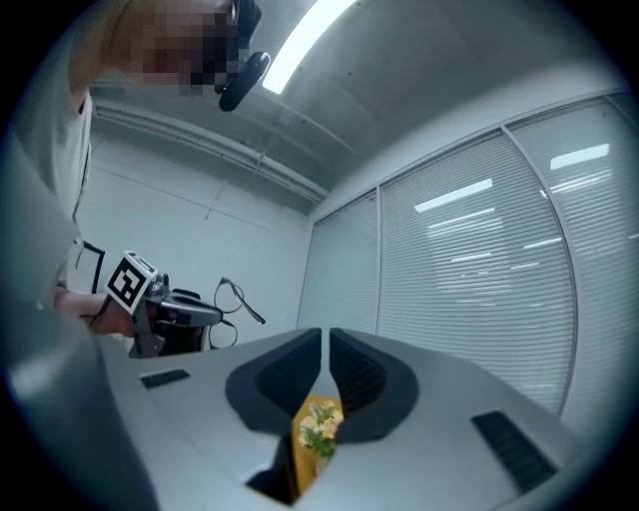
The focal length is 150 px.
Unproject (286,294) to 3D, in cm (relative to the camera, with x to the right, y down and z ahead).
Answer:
(-46.9, 53.0, 187.6)

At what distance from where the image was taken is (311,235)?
6.829ft

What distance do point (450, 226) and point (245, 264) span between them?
1984mm

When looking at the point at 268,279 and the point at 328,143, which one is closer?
the point at 268,279

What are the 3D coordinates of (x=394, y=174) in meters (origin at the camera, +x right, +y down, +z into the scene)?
(0.604, -0.666, 1.101)

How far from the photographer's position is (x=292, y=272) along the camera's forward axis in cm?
198.9

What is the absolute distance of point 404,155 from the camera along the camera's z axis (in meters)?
1.067

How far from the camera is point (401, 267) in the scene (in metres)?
0.894

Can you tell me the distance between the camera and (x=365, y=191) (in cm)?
135.3

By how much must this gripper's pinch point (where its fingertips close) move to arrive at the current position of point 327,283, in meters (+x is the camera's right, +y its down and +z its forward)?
(0.063, 0.248, 1.378)

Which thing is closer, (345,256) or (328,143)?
(345,256)

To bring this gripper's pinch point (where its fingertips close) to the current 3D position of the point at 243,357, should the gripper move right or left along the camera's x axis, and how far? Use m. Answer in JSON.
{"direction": "left", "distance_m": 0.033}

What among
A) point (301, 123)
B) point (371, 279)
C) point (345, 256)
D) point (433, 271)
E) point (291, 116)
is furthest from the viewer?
point (301, 123)

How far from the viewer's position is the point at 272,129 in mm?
1736

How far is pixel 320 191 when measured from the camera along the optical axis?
6.496 feet

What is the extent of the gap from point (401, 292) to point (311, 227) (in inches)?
62.19

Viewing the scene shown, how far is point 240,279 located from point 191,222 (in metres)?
0.952

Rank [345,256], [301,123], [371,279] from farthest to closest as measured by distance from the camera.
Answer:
1. [301,123]
2. [345,256]
3. [371,279]

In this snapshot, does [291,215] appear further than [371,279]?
Yes

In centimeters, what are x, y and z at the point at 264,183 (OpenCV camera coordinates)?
(-89.7, -109.1, 211.0)

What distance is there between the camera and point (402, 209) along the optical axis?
99.9 cm

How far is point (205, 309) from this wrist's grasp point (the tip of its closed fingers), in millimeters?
213

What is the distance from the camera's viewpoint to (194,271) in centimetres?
140.5

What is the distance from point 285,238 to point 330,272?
0.939 meters

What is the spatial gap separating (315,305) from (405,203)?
1.281 meters

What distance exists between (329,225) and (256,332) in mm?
1570

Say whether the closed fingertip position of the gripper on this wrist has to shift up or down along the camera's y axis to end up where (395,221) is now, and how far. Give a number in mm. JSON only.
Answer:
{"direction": "up", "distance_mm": 294}
